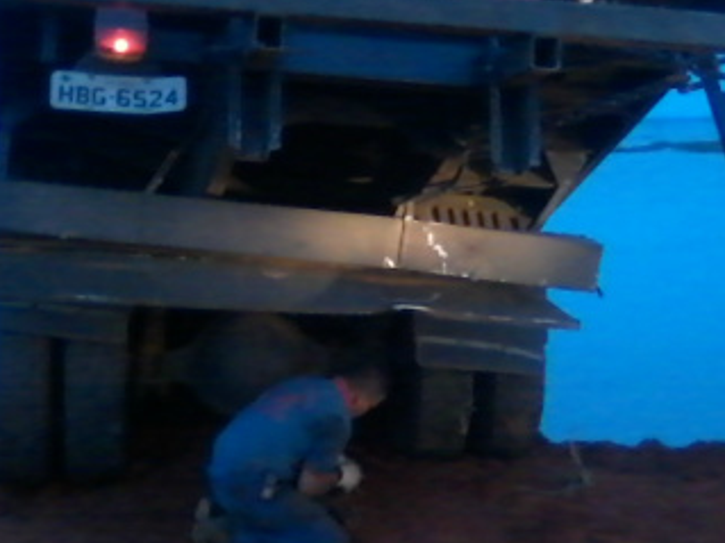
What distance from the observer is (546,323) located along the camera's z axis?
6.28 m

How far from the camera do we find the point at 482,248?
6.10 metres

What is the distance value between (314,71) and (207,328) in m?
1.76

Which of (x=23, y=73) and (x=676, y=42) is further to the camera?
(x=23, y=73)

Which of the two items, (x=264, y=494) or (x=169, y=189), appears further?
(x=169, y=189)

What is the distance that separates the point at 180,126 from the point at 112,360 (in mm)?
1097

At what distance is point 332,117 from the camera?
20.8 feet

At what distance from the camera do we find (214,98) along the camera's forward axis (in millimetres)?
5842

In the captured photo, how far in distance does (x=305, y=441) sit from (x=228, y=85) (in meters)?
1.36

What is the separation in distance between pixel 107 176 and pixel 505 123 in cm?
225

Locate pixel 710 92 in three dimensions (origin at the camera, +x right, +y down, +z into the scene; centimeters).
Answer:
(139, -72, 599)

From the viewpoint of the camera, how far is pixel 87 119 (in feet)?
21.6

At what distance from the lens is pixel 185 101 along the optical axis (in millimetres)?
5493

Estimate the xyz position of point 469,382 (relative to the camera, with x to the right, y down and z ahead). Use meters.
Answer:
(0.49, 0.51, 6.95)

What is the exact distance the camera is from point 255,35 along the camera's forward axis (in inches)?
203

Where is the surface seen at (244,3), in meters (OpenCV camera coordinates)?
(-0.40, -0.92, 5.08)

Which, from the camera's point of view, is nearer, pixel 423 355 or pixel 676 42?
pixel 676 42

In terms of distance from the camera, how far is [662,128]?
7810 mm

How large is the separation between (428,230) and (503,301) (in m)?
0.54

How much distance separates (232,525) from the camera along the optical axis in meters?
5.75

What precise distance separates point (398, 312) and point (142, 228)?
1.37 m
